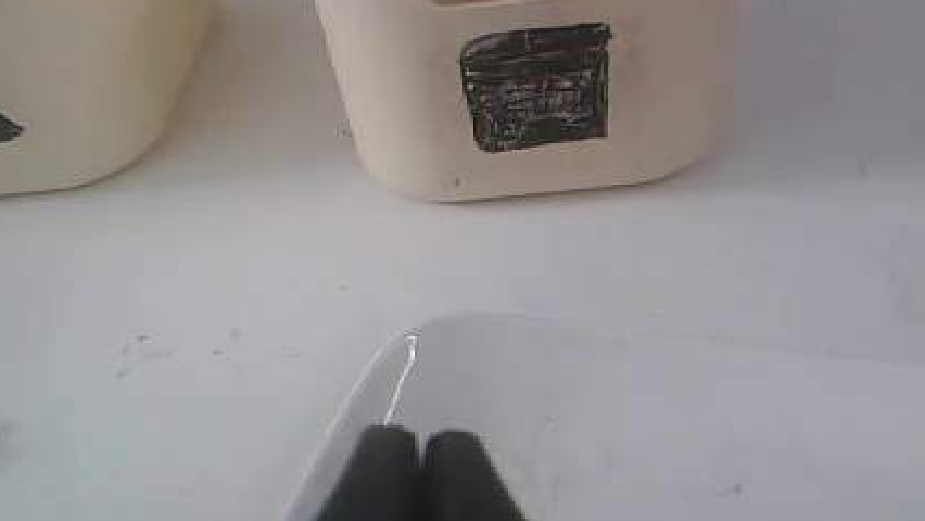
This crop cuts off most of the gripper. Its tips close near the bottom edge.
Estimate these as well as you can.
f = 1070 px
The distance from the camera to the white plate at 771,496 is 12.7in.
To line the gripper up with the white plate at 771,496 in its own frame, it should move 4.3in to the right and 4.7in down.
